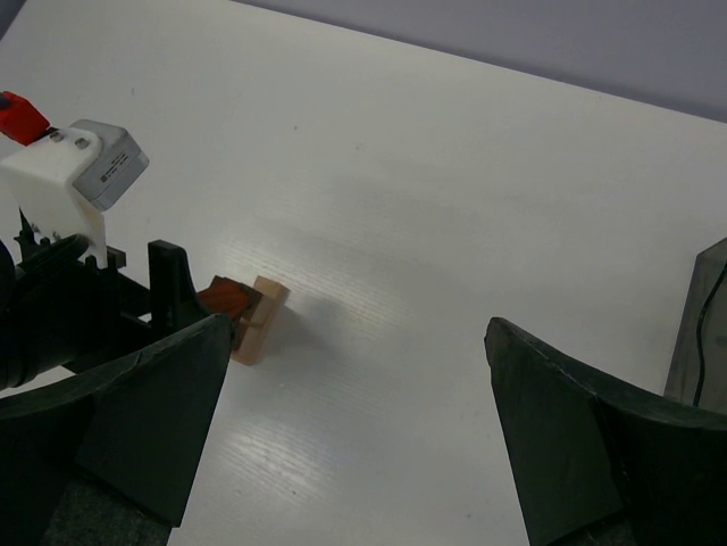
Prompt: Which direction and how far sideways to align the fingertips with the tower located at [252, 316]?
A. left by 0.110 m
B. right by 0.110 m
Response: A.

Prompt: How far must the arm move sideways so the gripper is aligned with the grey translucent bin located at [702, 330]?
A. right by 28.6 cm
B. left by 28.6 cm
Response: A.

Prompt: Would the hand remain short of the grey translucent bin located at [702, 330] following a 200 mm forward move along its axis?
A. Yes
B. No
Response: B.

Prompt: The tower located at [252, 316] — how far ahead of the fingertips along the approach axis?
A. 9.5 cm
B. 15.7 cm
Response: B.

